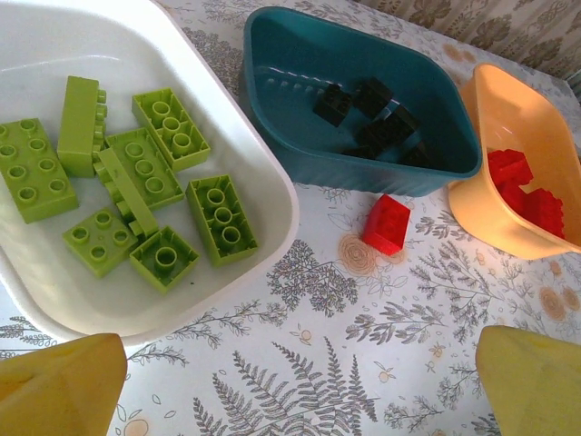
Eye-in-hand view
Across the image, toward the red lego @ (386, 226), which way does the lime green brick @ (41, 190) need to go? Left or right?
right
Answer down or up: on screen, which way is the lime green brick @ (41, 190) from the orange tray @ (513, 117)?
down
Is the red lego @ (386, 226) positioned on the right or on the left of the orange tray @ (513, 117), as seen in the image?
left
Please say whether the red lego @ (386, 226) is narrow enough for gripper fingers that open to 0.06 metres. (yes/no)
yes
From the camera's viewpoint, does the lime green brick @ (41, 190) sit closer or farther than the red lego @ (386, 226)?
closer
To get to the red lego @ (386, 226), what vertical direction in the photo does the orange tray @ (513, 117) need to move in?
down
The red lego @ (386, 226) stays put; to reach it, must the orange tray @ (513, 117) move farther from the camera or closer to it?
closer
